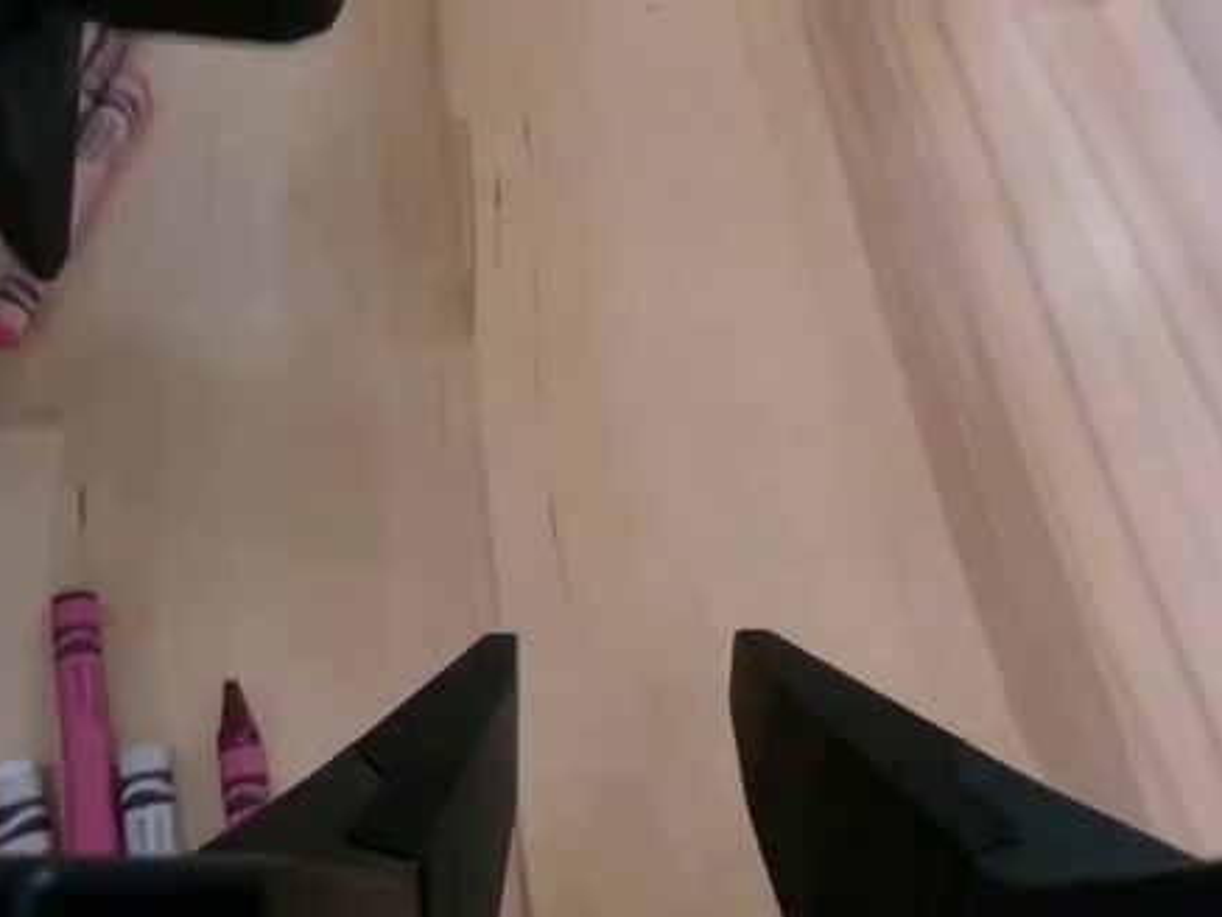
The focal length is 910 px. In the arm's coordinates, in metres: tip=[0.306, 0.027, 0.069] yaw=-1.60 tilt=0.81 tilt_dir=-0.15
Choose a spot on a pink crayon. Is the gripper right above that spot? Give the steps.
Pink crayon: pixel (88, 736)
Going straight down, the gripper lands at: (549, 772)
Gap right in the image ~ -0.086 m
Gap up in the image ~ 0.002 m
Image right, in the arm's axes = (cos(yaw), sin(yaw)) = (cos(-1.60), sin(-1.60)) = (-0.029, -1.000)
Image up, in the arm's axes = (-sin(yaw), cos(yaw)) = (1.000, -0.029)
Move = gap right * image right + gap up * image up = -0.086 * (-0.029, -1.000) + 0.002 * (1.000, -0.029) = (0.004, 0.086) m
New position = tip + move = (0.306, 0.027) + (0.004, 0.086) = (0.310, 0.113) m
Length of the move = sqrt(0.004**2 + 0.086**2) = 0.086 m
Lined up (within 0.02 m)? 0.086 >= 0.02, so no
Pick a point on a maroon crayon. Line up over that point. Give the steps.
Maroon crayon: pixel (241, 750)
Going straight down, the gripper lands at: (549, 772)
Gap right in the image ~ -0.058 m
Gap up in the image ~ 0.000 m
Image right, in the arm's axes = (cos(yaw), sin(yaw)) = (cos(-1.60), sin(-1.60)) = (-0.029, -1.000)
Image up, in the arm's axes = (-sin(yaw), cos(yaw)) = (1.000, -0.029)
Move = gap right * image right + gap up * image up = -0.058 * (-0.029, -1.000) + 0.000 * (1.000, -0.029) = (0.002, 0.058) m
New position = tip + move = (0.306, 0.027) + (0.002, 0.058) = (0.308, 0.085) m
Length of the move = sqrt(0.002**2 + 0.058**2) = 0.058 m
Lined up to begin with (within 0.02 m)? 0.058 >= 0.02, so no
